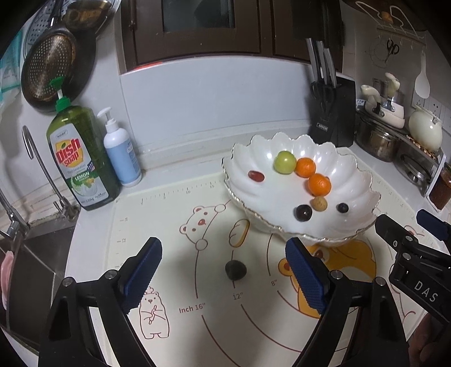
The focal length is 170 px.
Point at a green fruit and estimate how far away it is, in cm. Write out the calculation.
Position in the image: (285, 161)
Opposite edges: (281, 173), (289, 151)
Span in the image = √((289 - 281)² + (173 - 151)²) = 23 px
True span ≈ 4.7 cm
Distance from the camera = focal length × true span / span in the image = 170 × 4.7 / 23 = 34.7 cm
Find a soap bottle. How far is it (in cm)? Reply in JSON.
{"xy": [118, 145], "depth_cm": 29.4}
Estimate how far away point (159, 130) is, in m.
0.379
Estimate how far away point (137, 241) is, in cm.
25.4
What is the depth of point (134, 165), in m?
0.346
